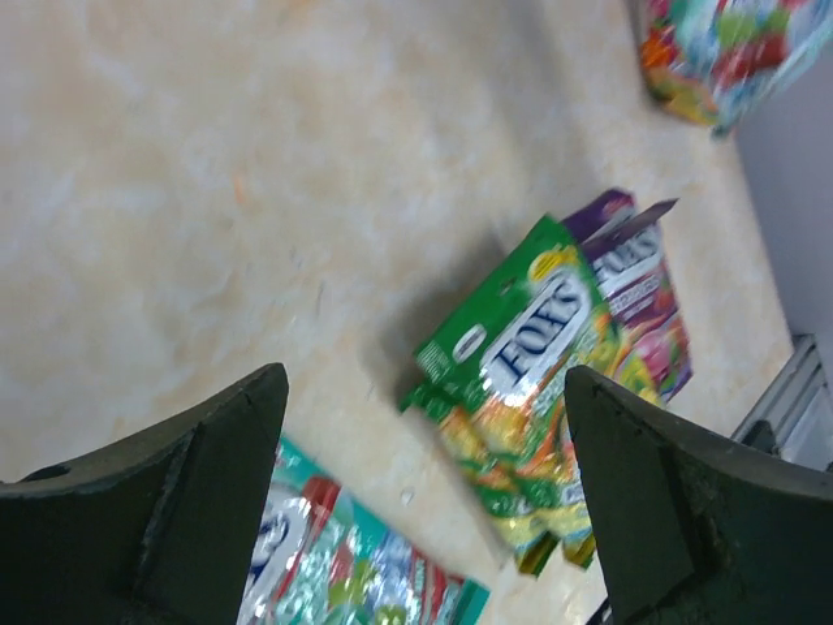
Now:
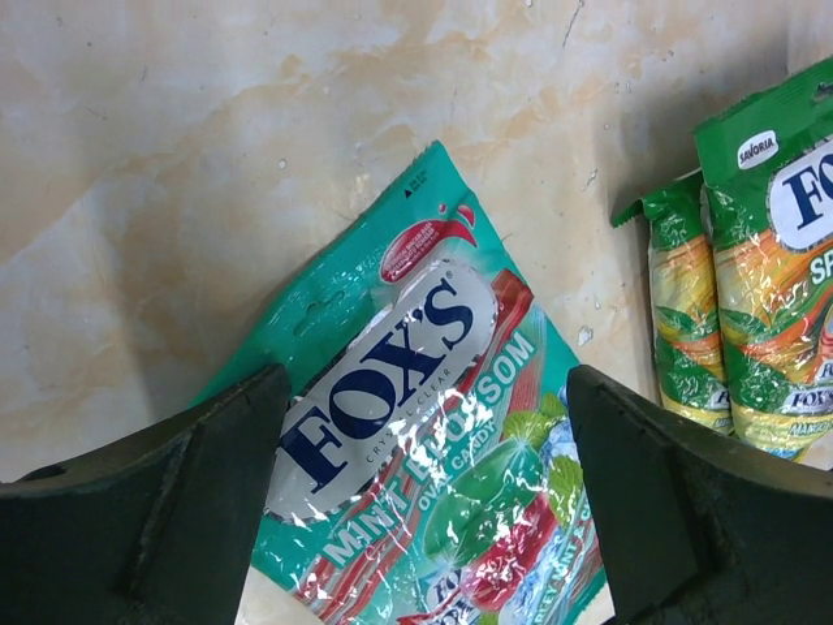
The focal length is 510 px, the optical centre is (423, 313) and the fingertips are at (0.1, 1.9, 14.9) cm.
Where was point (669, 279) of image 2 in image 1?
[450, 439]
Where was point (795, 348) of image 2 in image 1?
[548, 461]
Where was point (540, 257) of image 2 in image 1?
[348, 457]
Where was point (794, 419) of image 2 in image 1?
[576, 506]
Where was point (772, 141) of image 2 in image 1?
[479, 332]
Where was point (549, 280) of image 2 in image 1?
[361, 470]
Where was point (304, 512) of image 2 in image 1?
out of view
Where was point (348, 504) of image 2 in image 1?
out of view
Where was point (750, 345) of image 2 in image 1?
[517, 470]
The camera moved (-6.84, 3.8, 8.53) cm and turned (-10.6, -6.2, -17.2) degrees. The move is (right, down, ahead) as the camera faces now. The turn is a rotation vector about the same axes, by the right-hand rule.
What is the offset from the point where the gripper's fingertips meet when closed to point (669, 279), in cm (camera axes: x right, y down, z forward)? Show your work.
In image 1: (450, 439)
Lens distortion: small
Corrected for the turn = (450, 439) rotated by (10.6, 6.2, 17.2) degrees = (480, 355)
Parallax in x = 480 - 669 = -189 px
Pixels from centre = 480 - 423 = 57 px
Depth = (focal length * move right - pixels from centre * move ahead) / parallax = (510 * (-6.84) - 57 * 8.53) / (-189) = (-3488.4 - 486.21) / (-189) = -3974.61 / (-189) = 21.0 cm
Right of the camera = (x - centre x) * depth / focal length = (669 - 423) * 21.0 / 510 = 10.1 cm
Down from the camera = (y - centre y) * depth / focal length = (279 - 313) * 21.0 / 510 = -1.4 cm
From the fingertips = (right, down, depth) - fingertips = (10.1, -1.4, 21.0) - (0.1, 1.9, 14.9) = (10.0, -3.3, 6.1) cm
Would the fingertips close on that exact spot? no
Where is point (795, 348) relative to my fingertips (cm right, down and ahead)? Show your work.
In image 1: (548, 461)
Lens distortion: small
Corrected for the turn = (548, 461) rotated by (10.6, 6.2, 17.2) degrees = (566, 404)
Parallax in x = 566 - 795 = -229 px
Pixels from centre = 566 - 423 = 143 px
Depth = (focal length * move right - pixels from centre * move ahead) / parallax = (510 * (-6.84) - 143 * 8.53) / (-229) = (-3488.4 - 1219.79) / (-229) = -4708.19 / (-229) = 20.6 cm
Right of the camera ≈ 15.3 cm
Down from the camera ≈ 1.4 cm
From the fingertips = (right, down, depth) - fingertips = (15.3, 1.4, 20.6) - (0.1, 1.9, 14.9) = (15.2, -0.5, 5.7) cm
Would the fingertips close on that exact spot? no
